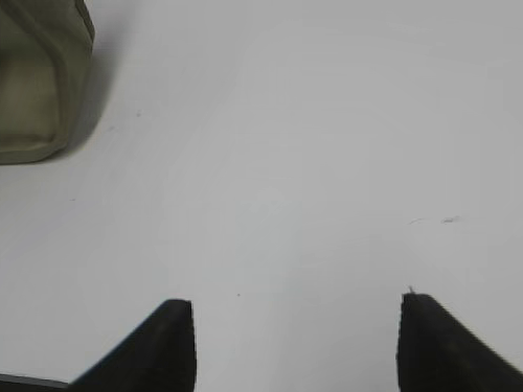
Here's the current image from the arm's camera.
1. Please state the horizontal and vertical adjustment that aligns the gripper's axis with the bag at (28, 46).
Left: 183 millimeters, up: 42 millimeters.
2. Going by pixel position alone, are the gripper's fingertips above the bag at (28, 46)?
No.
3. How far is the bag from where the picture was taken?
360 millimeters.
